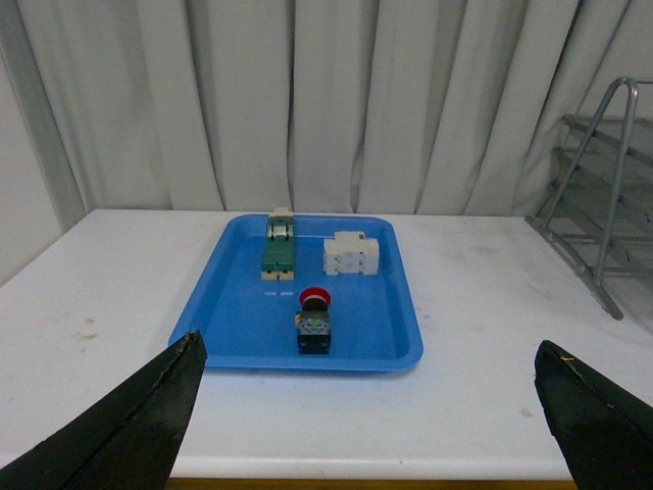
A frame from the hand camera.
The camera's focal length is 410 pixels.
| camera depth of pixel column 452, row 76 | 60 cm |
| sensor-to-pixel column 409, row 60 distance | 59 cm |
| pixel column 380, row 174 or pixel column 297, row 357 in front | pixel column 297, row 357 |
